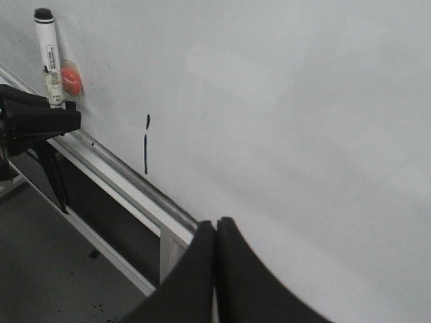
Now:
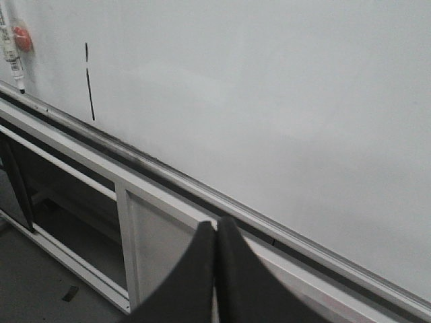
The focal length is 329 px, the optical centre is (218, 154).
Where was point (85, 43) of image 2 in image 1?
[148, 114]
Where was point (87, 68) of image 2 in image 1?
[146, 134]
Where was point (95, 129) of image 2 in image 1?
[146, 181]
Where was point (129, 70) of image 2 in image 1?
[197, 156]
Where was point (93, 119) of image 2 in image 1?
[146, 173]
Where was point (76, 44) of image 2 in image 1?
[136, 110]
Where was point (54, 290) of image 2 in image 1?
[81, 251]
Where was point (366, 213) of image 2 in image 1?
out of view
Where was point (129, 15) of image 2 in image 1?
[208, 114]
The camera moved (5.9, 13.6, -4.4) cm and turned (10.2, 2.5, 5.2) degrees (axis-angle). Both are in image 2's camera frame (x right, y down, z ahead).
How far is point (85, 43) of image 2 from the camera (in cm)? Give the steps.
In image 1: (148, 114)
Lens distortion: small
With the camera's turn undone = (148, 114) rotated by (-10.2, -2.5, -5.2) degrees = (132, 180)
Parallax in y = 180 − 43 = 137 px
Pixels from centre = 180 − 154 = 26 px
Depth = (focal length × move down − pixels from centre × move ahead) / parallax = (329 × 13.6 − 26 × (-4.4)) / 137 = (4474.4 − (-114.4)) / 137 = 4588.8 / 137 = 33.5 cm
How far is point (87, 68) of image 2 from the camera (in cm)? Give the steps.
In image 1: (146, 134)
Lens distortion: small
With the camera's turn undone = (146, 134) rotated by (-10.2, -2.5, -5.2) degrees = (131, 200)
Parallax in y = 200 − 68 = 132 px
Pixels from centre = 200 − 154 = 46 px
Depth = (focal length × move down − pixels from centre × move ahead) / parallax = (329 × 13.6 − 46 × (-4.4)) / 132 = (4474.4 − (-202.4)) / 132 = 4676.8 / 132 = 35.4 cm
